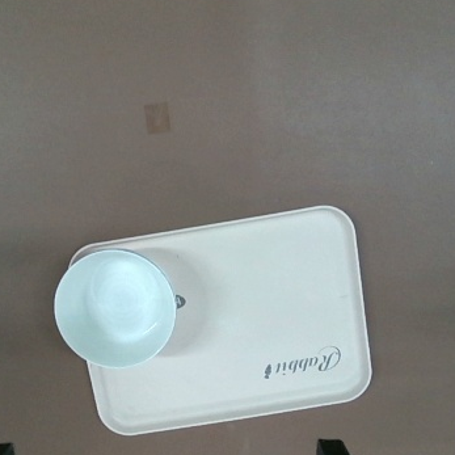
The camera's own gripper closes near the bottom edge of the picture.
How far must the jaws travel forward to reach the level of the cream tray at pixel <274, 319>? [mm] -> 386
Operator check: the cream tray at pixel <274, 319> left or right of TCP? -> right
